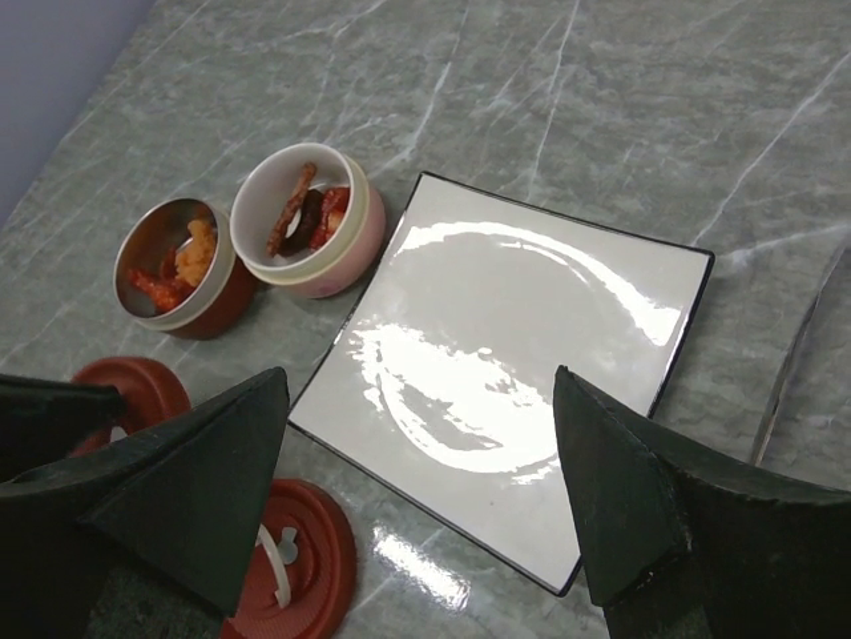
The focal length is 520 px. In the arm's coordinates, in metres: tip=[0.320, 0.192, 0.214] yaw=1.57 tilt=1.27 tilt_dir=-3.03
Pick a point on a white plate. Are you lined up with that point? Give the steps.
White plate: at (532, 306)
Going straight down, the gripper lands at: (539, 455)
Gap right in the image ≈ 0.003 m
Gap up in the image ≈ 0.096 m
Image right, in the arm's axes = (cos(yaw), sin(yaw)) = (cos(1.57), sin(1.57)) = (0.001, 1.000)
Image up, in the arm's axes = (-sin(yaw), cos(yaw)) = (-1.000, 0.001)
Move = gap right × image right + gap up × image up = 0.003 × (0.001, 1.000) + 0.096 × (-1.000, 0.001) = (-0.096, 0.003) m
Goal = tip + move = (0.320, 0.192) + (-0.096, 0.003) = (0.224, 0.195) m
Length of the move = √((-0.096)² + 0.003²) = 0.096 m
Lined up (within 0.02 m)? 0.096 ≥ 0.02, so no
